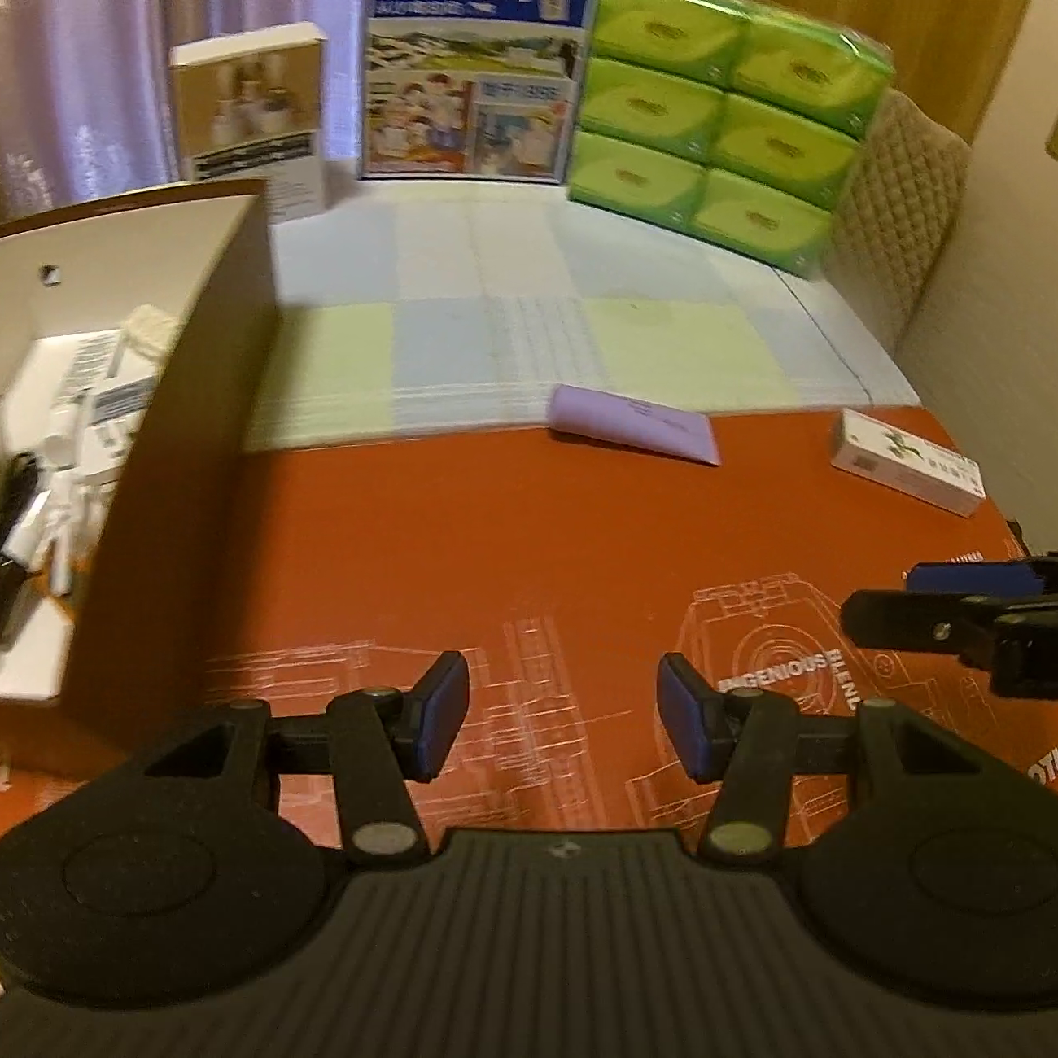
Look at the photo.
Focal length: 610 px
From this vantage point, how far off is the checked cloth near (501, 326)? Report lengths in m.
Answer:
0.430
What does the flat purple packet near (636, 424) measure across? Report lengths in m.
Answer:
0.031
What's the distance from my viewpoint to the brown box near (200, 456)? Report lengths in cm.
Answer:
25.3
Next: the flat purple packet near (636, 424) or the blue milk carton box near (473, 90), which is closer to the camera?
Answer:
flat purple packet
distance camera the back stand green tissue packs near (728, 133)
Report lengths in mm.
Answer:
463
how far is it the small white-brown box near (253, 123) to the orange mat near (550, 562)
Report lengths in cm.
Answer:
45.0
